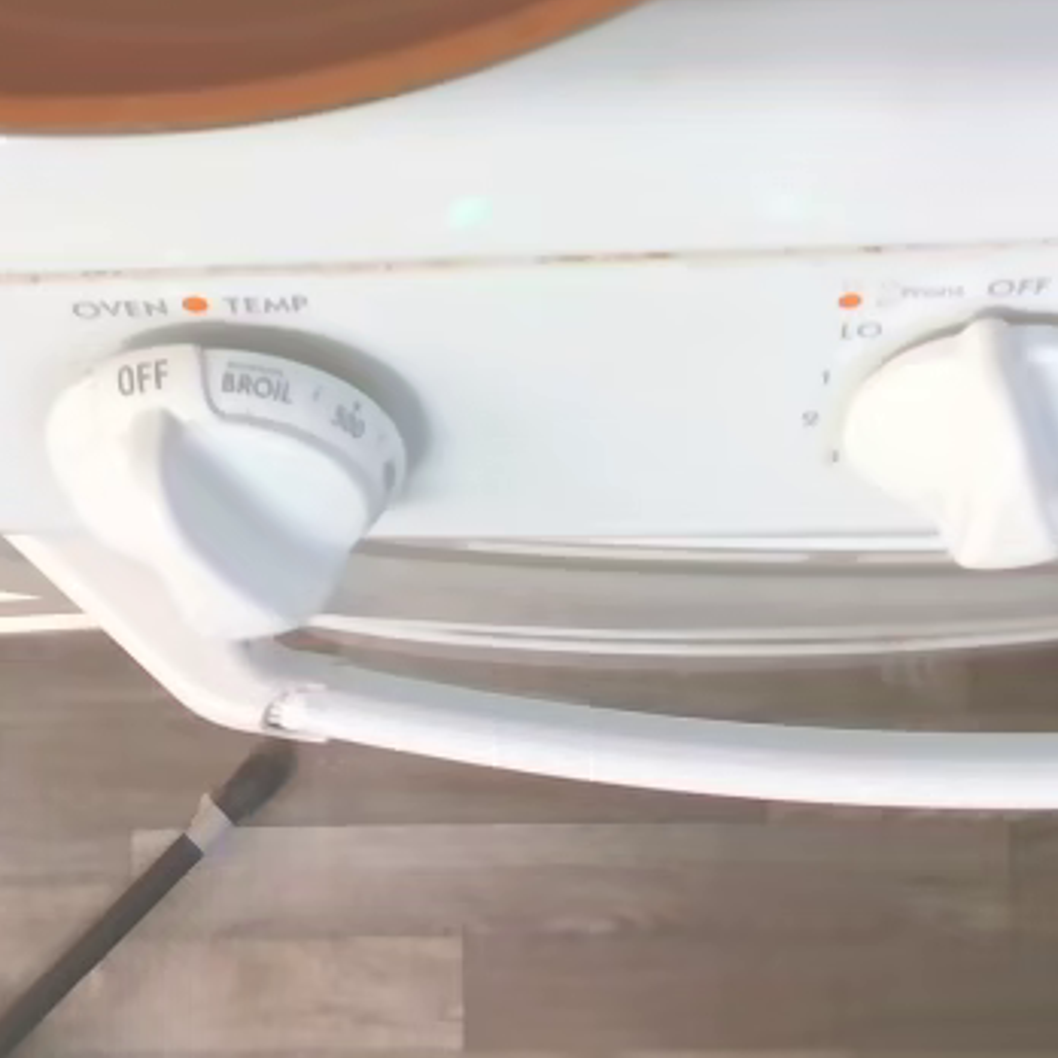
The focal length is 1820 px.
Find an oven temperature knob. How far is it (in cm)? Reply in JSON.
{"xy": [226, 478], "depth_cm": 30.3}
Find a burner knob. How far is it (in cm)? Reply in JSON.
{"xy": [995, 436], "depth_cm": 29.6}
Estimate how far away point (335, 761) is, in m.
1.19
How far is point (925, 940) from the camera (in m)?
1.17
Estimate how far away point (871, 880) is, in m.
1.17
